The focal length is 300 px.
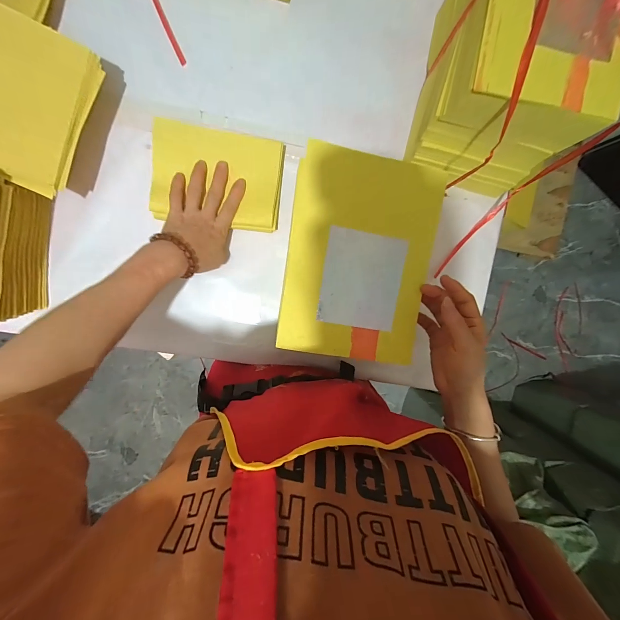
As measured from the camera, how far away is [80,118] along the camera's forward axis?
35.0 cm

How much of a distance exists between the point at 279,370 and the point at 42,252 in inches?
13.82

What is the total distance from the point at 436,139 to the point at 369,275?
7.94 inches

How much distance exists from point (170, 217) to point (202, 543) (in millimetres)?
349

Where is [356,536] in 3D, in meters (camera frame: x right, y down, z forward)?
(0.026, 0.125, 0.165)

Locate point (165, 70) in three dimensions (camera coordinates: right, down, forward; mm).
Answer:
(-198, -329, 411)

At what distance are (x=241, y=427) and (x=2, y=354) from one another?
0.197m

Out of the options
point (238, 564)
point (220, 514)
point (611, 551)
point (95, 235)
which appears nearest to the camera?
point (238, 564)

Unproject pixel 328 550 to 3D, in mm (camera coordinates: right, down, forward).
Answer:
(10, 126, 157)

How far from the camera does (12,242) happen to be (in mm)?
351

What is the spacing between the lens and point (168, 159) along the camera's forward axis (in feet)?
1.258

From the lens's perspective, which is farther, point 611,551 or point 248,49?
point 611,551

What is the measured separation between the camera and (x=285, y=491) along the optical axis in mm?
175

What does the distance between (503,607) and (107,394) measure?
1559 millimetres

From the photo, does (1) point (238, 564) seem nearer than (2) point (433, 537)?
Yes

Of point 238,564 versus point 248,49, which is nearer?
point 238,564

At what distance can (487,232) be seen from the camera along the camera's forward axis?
1.518ft

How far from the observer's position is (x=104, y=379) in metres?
1.324

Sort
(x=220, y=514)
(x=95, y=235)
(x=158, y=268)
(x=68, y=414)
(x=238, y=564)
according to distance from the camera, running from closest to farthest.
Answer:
1. (x=238, y=564)
2. (x=220, y=514)
3. (x=158, y=268)
4. (x=95, y=235)
5. (x=68, y=414)

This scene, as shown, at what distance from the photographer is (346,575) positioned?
0.486ft

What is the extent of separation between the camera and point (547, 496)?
33.59 inches

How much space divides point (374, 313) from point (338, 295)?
48mm

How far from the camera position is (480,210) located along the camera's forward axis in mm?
459
